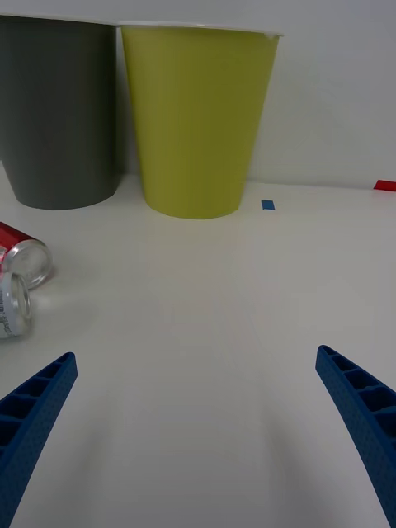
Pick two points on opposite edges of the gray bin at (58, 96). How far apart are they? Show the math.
Actual size ≈ 22.7 cm
Edges: (58, 20), (58, 209)
Apparent size = 209 - 20 = 189 px
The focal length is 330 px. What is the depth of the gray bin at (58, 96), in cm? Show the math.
Distance = focal length · actual size / apparent size = 330 · 22.7 / 189 = 39.6 cm
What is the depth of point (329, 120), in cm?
54.8
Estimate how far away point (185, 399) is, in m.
0.235
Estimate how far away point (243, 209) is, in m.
0.507
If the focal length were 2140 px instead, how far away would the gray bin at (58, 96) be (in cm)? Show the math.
Distance = focal length · actual size / apparent size = 2140 · 22.7 / 189 = 257.0 cm
